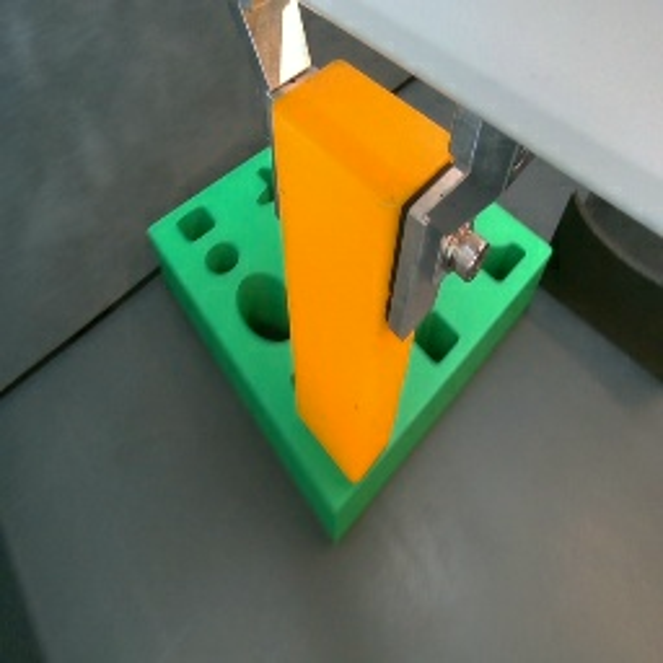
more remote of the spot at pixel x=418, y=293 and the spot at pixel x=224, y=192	the spot at pixel x=224, y=192
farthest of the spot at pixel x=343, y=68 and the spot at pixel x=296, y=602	the spot at pixel x=296, y=602
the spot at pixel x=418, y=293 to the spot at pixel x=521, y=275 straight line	0.212 meters
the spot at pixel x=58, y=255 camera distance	0.320 meters
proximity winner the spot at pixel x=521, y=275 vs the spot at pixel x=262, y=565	the spot at pixel x=262, y=565
